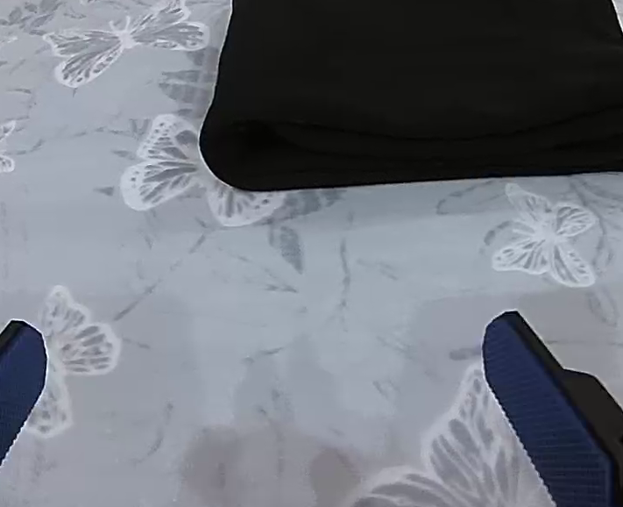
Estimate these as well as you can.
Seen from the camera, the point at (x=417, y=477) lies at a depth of 20 cm.
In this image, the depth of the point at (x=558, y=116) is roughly 27 cm.
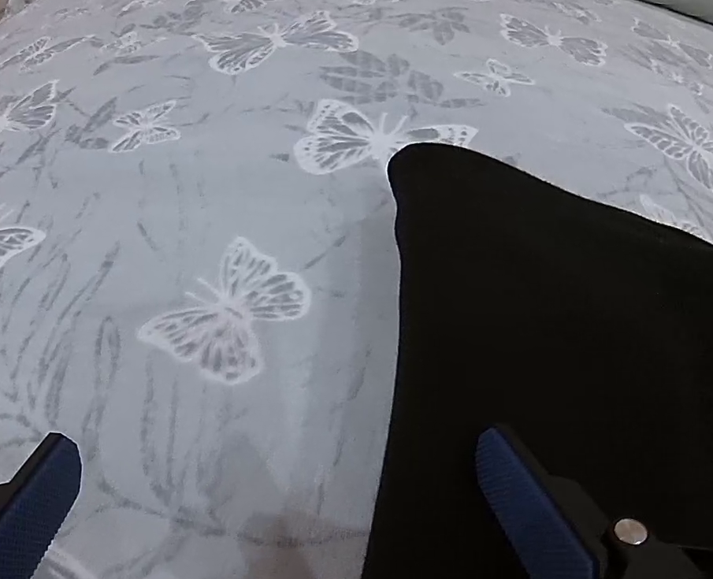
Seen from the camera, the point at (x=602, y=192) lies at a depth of 28 cm.
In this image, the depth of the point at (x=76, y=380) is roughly 19 cm.
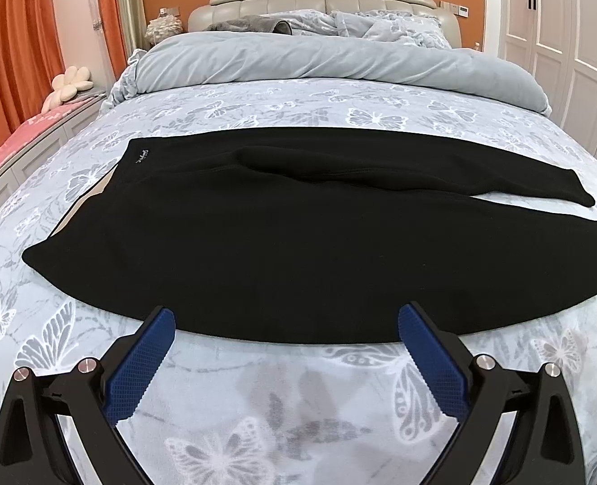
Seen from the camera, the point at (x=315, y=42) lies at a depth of 78 cm.
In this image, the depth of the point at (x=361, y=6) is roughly 123 cm.
